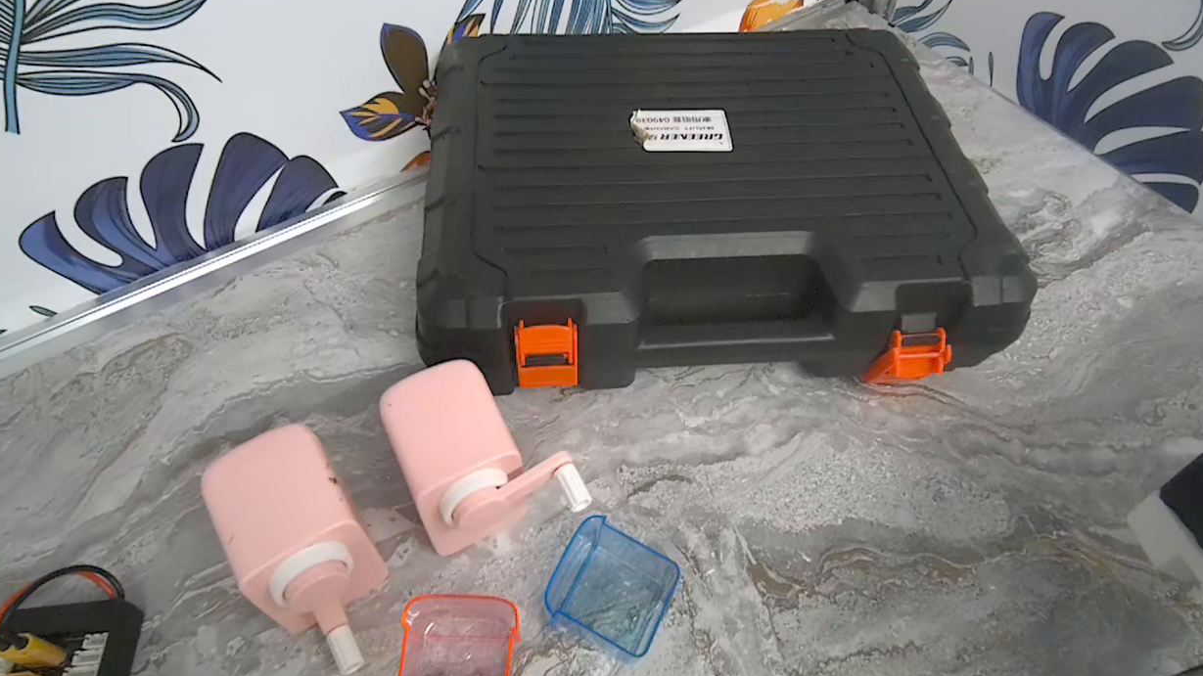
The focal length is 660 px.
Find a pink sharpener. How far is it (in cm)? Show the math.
Position in the image: (301, 555)
Edge pixels: (243, 445), (360, 665)
Size in pixels = sqrt((360 - 243)^2 + (665 - 445)^2) = 249 px
Actual size: about 11.2 cm
Distance from the camera = focal length * actual size / size in pixels = 660 * 11.2 / 249 = 29.7 cm
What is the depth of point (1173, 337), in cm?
45.8
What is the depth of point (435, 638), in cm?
33.8
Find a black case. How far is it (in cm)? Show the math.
Position in the image: (810, 242)
Edge pixels: (426, 215), (992, 207)
Size in pixels = sqrt((992 - 426)^2 + (215 - 207)^2) = 566 px
Actual size: about 34.9 cm
Distance from the camera = focal length * actual size / size in pixels = 660 * 34.9 / 566 = 40.7 cm
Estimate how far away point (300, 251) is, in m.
0.480
